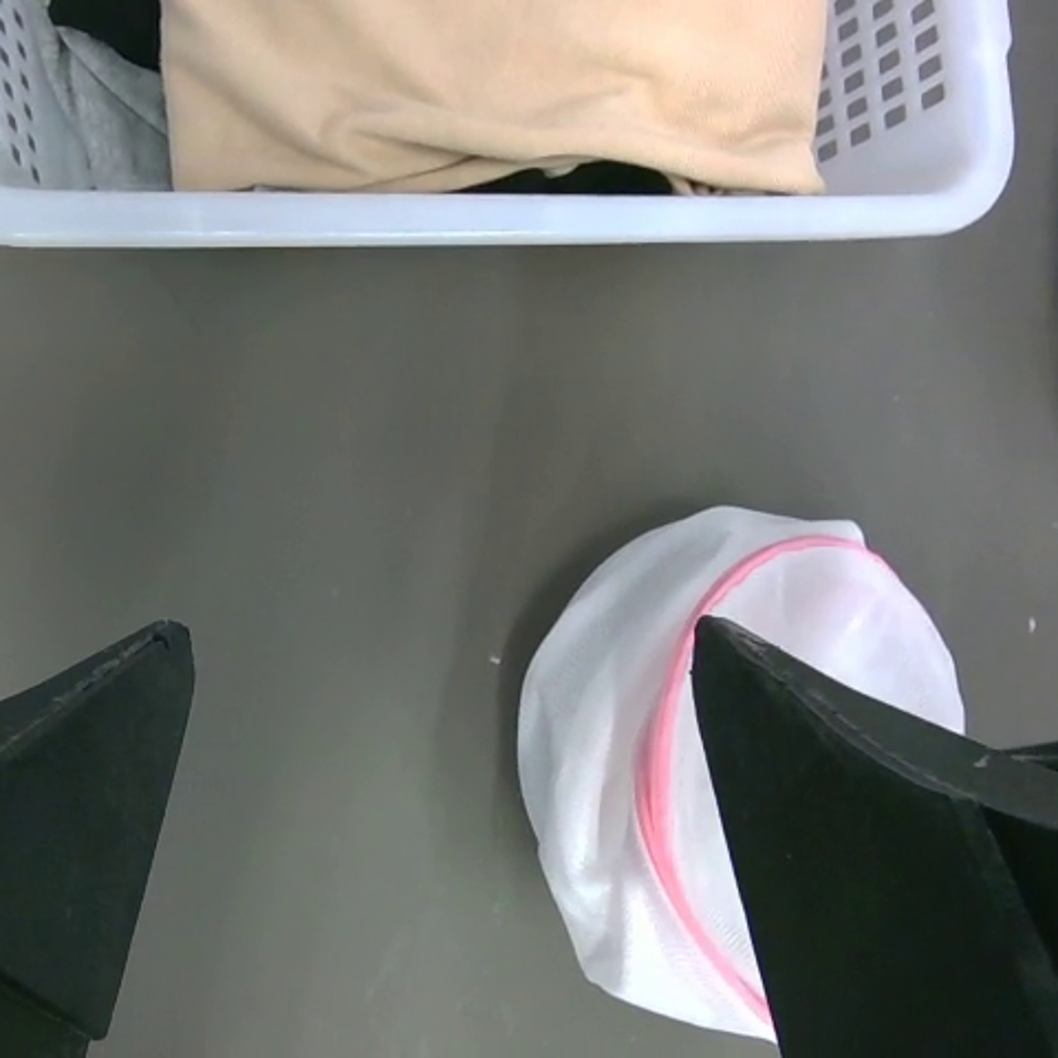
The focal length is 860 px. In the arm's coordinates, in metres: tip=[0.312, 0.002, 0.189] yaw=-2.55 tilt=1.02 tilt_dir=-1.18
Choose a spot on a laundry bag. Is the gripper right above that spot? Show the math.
Laundry bag: pixel (613, 776)
Spot straight below the gripper: (302, 637)
Offset right in the picture ≈ 0.090 m
Offset up in the picture ≈ -0.044 m
Picture right, in the arm's axes = (cos(yaw), sin(yaw)) = (cos(-2.55), sin(-2.55)) = (-0.830, -0.558)
Picture up, in the arm's axes = (-sin(yaw), cos(yaw)) = (0.558, -0.830)
Move = offset right × picture right + offset up × picture up = 0.090 × (-0.830, -0.558) + (-0.044) × (0.558, -0.830) = (-0.099, -0.014) m
Target = tip + move = (0.312, 0.002) + (-0.099, -0.014) = (0.213, -0.012) m
Length of the move = √((-0.099)² + (-0.014)²) = 0.100 m
Lined up (within 0.02 m)? 0.100 ≥ 0.02, so no
